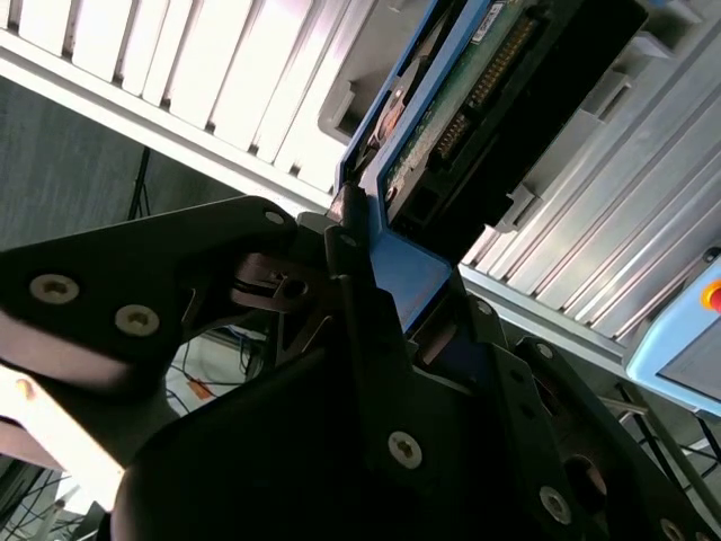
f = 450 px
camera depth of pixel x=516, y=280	45.8 cm.
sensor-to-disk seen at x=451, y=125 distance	12.2 cm.
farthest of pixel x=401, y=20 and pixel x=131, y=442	Pixel x=401, y=20.
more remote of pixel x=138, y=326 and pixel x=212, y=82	Pixel x=212, y=82.
